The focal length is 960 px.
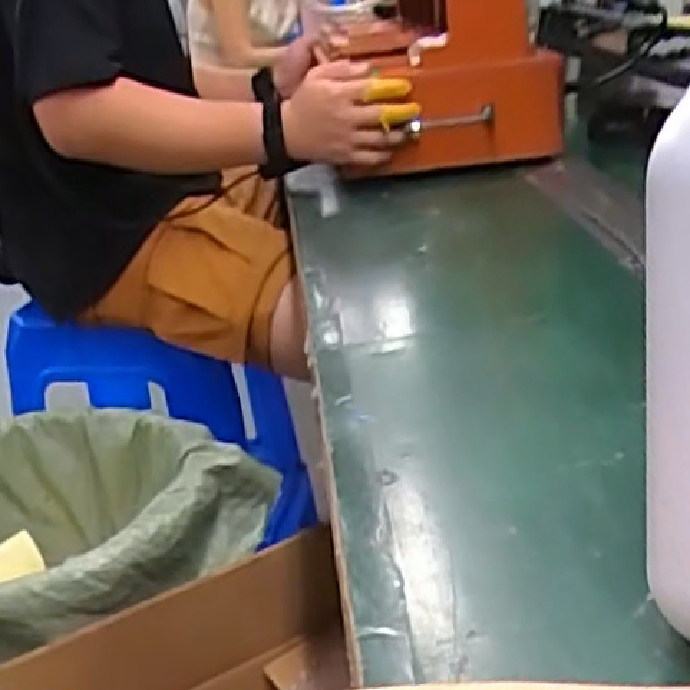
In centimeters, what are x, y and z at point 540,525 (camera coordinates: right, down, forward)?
(9.3, 8.6, 44.9)

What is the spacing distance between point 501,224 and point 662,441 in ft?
2.04

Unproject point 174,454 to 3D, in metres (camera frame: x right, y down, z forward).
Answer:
(-0.217, 0.140, 1.233)

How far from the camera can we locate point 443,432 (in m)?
0.55

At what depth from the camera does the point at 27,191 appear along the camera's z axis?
1290 mm

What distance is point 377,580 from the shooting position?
0.42m

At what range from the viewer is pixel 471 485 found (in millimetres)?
497

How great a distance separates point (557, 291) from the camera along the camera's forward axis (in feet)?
2.40

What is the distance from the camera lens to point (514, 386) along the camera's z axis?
1.956 ft

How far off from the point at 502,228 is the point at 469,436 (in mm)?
409

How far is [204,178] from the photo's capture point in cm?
125.2

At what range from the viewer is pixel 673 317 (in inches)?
11.83

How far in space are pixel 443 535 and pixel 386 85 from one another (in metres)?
0.78

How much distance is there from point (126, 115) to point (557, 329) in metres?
0.67

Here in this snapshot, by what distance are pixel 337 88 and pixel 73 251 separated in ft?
1.53

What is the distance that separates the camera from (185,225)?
1.25 m

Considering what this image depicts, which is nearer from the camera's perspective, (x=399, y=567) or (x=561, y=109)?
(x=399, y=567)

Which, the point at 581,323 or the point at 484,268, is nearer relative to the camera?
the point at 581,323

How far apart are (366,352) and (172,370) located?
2.492ft

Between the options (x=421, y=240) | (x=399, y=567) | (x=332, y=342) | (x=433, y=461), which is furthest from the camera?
(x=421, y=240)

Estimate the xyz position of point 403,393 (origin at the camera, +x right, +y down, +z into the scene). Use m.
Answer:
(0.037, 0.031, 0.596)

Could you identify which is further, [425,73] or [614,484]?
[425,73]

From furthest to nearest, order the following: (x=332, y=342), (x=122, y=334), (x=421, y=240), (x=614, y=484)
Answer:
(x=122, y=334), (x=421, y=240), (x=332, y=342), (x=614, y=484)
